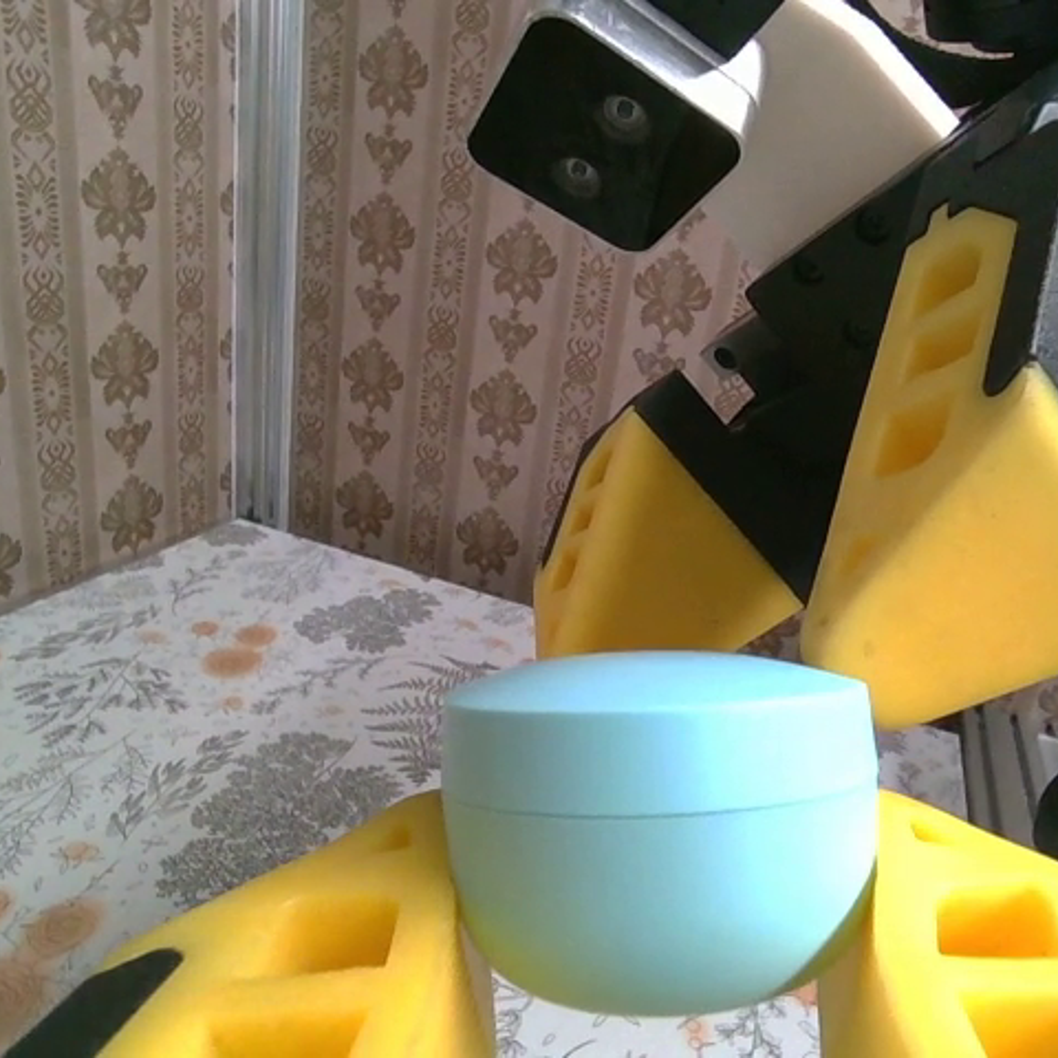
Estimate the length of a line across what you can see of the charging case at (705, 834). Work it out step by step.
Real size ~ 3.5 cm
Edge pixels: (448, 834), (876, 834)
Apparent size = 876 - 448 = 428 px
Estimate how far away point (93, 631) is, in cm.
62.9
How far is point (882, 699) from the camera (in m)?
0.10
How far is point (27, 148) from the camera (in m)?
0.60
